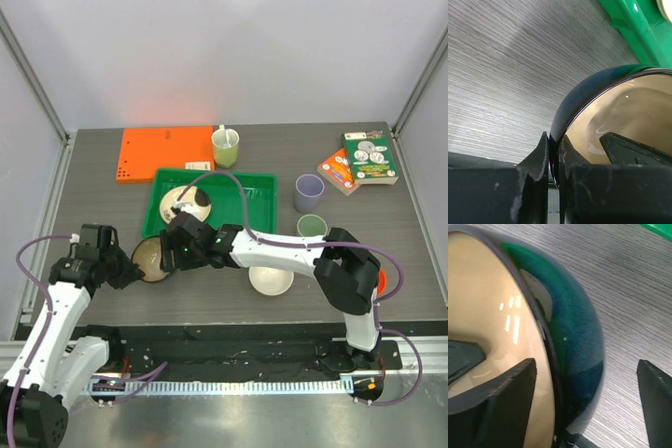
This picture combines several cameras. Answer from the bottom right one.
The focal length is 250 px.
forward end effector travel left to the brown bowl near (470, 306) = 0.028 m
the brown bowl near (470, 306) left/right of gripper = left
